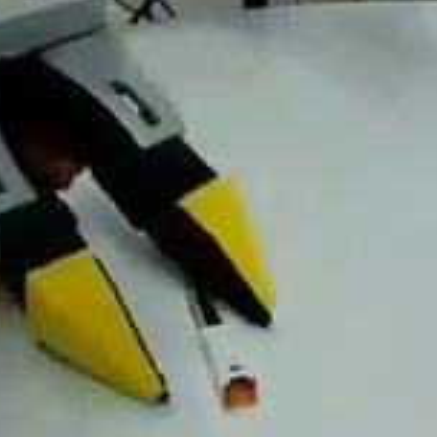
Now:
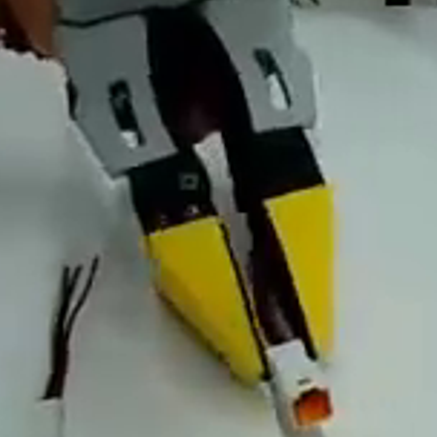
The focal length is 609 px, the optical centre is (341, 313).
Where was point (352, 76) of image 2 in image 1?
[221, 82]
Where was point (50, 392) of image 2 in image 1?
out of view
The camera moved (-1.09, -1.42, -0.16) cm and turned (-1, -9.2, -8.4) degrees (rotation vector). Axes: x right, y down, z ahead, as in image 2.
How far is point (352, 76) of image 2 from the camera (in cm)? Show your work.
In image 1: (221, 82)
Lens distortion: too large to triangulate
Estimated depth ≈ 42.3 cm
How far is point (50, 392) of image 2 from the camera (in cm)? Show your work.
In image 1: out of view, so can't triangulate
Estimated depth ≈ 17.6 cm
